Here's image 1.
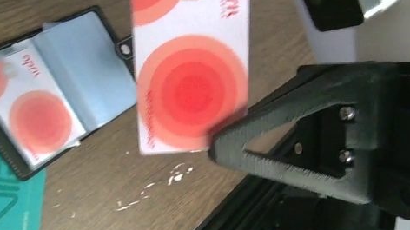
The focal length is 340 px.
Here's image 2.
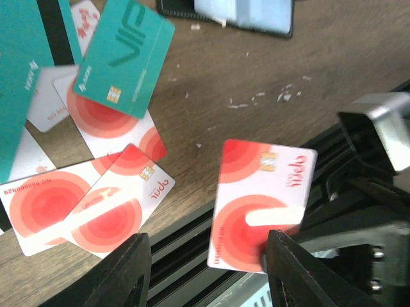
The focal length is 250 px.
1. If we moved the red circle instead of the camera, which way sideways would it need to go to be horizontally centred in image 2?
right
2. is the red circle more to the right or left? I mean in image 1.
left
